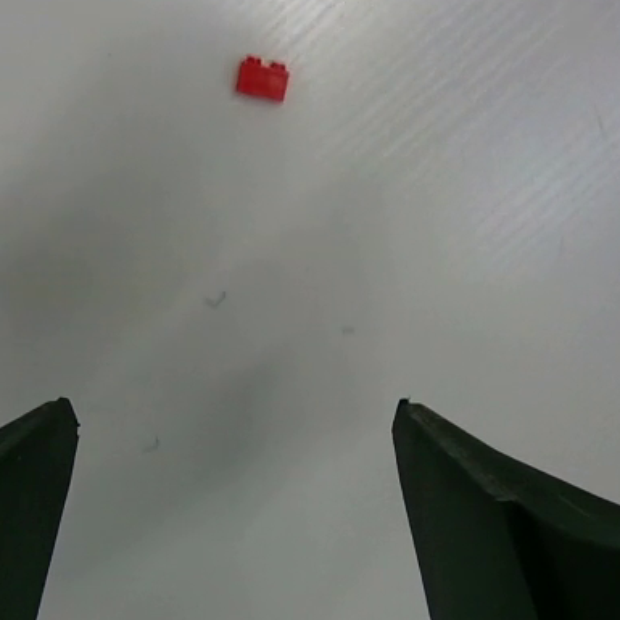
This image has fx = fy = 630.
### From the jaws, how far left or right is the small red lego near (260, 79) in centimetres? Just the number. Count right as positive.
0.7

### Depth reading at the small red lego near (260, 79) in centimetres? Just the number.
19.8

